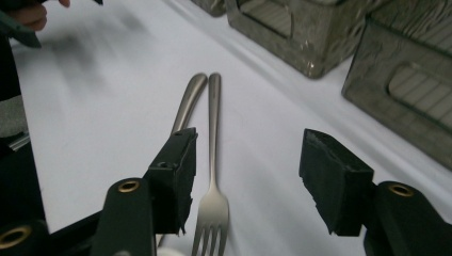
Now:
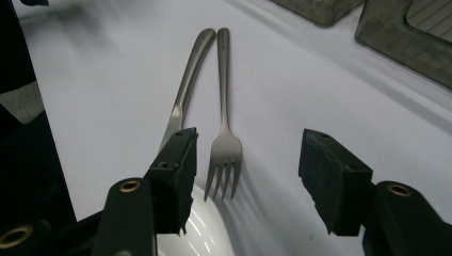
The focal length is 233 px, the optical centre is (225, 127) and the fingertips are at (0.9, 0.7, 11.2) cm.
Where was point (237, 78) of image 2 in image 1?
[226, 130]
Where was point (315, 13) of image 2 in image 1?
[304, 64]
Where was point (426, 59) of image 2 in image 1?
[407, 124]
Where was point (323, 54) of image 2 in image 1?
[311, 109]
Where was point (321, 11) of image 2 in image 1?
[310, 62]
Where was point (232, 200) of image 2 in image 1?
out of view
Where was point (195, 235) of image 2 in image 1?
out of view
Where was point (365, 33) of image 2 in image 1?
[351, 91]
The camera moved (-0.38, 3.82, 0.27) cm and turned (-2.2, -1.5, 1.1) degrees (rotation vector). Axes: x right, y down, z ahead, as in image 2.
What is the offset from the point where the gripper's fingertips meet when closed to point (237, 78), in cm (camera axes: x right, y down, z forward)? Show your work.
Same point in image 1: (226, 130)
Lens distortion: small
Without the rotation = (226, 130) rotated by (2.2, 1.5, -1.1) degrees = (232, 121)
Disparity in y = 121 - 78 = 43 px
Pixels from centre = 121 - 127 = -6 px
Depth = (focal length * move down - pixels from centre * move ahead) / disparity = (233 * 3.82 - (-6) * 0.27) / 43 = (890.06 - (-1.62)) / 43 = 891.68 / 43 = 20.7 cm
Right of the camera = (x - centre x) * depth / focal length = (237 - 225) * 20.7 / 233 = 1.1 cm
Down from the camera = (y - centre y) * depth / focal length = (78 - 127) * 20.7 / 233 = -4.4 cm
Offset = (right, down, depth) - fingertips = (1.1, -4.4, 20.7) - (0.9, 0.7, 11.2) = (0.2, -5.1, 9.5) cm
Would the fingertips close on that exact spot? no
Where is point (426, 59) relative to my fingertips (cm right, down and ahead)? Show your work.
Same point in image 1: (407, 124)
Lens distortion: small
Without the rotation = (407, 124) rotated by (2.2, 1.5, -1.1) degrees = (417, 111)
Disparity in y = 111 - 59 = 52 px
Pixels from centre = 111 - 127 = -16 px
Depth = (focal length * move down - pixels from centre * move ahead) / disparity = (233 * 3.82 - (-16) * 0.27) / 52 = (890.06 - (-4.32)) / 52 = 894.38 / 52 = 17.2 cm
Right of the camera ~ 15.0 cm
Down from the camera ~ -5.1 cm
Offset = (right, down, depth) - fingertips = (15.0, -5.1, 17.2) - (0.9, 0.7, 11.2) = (14.1, -5.8, 6.0) cm
Would the fingertips close on that exact spot? no
